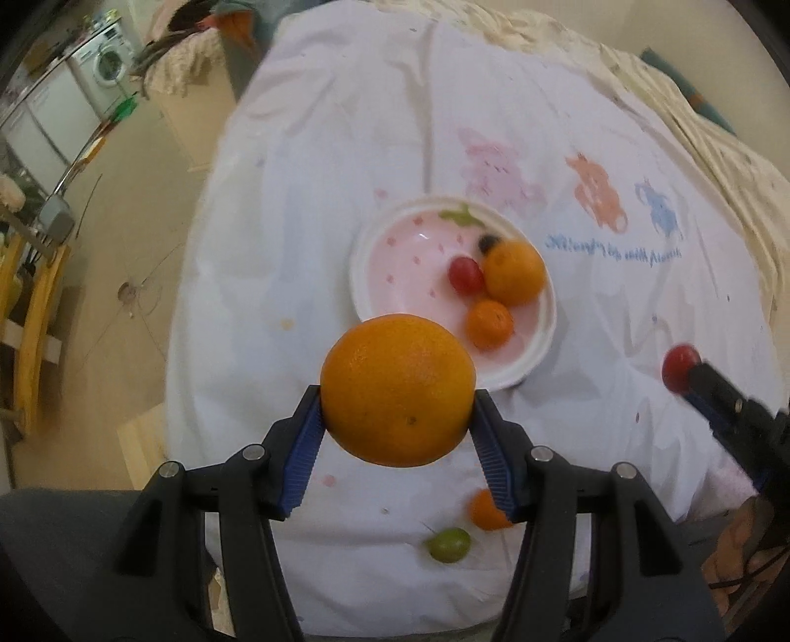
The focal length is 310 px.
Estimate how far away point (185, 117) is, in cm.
53.7
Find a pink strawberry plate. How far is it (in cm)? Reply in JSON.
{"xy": [390, 247], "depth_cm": 28.2}
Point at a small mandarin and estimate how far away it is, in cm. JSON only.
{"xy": [489, 324], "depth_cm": 24.4}
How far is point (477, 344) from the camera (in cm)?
25.5
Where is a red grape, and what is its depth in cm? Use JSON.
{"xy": [465, 277], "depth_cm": 26.7}
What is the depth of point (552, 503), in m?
0.054
